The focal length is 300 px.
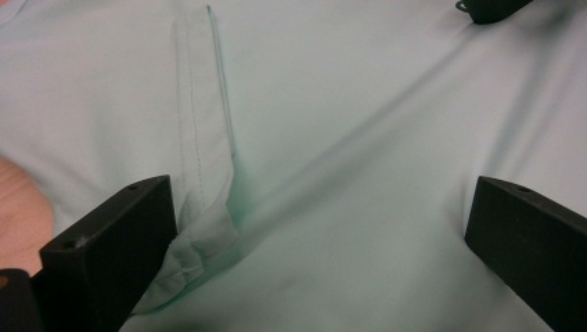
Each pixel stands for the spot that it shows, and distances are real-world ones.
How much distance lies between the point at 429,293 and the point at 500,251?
0.02m

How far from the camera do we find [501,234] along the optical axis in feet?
0.24

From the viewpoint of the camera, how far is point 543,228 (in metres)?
0.06

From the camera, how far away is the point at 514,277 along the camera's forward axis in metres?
0.07

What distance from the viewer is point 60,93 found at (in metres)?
0.11

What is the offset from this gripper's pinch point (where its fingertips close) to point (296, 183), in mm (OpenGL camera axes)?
(-4, -10, 16)

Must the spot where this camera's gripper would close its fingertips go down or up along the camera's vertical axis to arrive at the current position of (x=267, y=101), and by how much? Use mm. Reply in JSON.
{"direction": "up", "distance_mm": 19}

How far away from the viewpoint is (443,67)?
12.9 cm

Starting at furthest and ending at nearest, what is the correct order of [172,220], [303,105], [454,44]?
[454,44] → [303,105] → [172,220]

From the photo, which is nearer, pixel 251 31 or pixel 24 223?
pixel 24 223

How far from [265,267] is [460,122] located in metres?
0.08

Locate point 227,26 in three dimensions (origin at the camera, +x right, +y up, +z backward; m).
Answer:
(-0.030, 0.064, -0.138)

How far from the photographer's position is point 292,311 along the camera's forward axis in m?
0.08

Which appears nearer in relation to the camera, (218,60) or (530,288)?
(530,288)

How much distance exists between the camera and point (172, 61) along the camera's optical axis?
120 mm

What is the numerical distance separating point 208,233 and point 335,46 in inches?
3.93

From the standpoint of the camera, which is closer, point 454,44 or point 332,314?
point 332,314

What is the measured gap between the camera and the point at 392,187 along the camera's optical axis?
0.09 m

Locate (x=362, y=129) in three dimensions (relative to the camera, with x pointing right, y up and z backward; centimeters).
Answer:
(2.3, 1.2, -10.0)

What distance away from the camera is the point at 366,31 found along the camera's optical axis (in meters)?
0.14

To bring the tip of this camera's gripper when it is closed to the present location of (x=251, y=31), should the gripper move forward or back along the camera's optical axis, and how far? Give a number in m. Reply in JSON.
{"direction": "forward", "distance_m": 0.034}

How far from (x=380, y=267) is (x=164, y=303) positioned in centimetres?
5.8

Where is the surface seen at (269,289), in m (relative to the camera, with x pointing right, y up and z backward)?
(-0.006, -0.033, -0.079)

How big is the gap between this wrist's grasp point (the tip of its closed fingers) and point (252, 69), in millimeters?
42

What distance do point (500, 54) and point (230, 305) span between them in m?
0.14

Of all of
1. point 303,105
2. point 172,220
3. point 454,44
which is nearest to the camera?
point 172,220
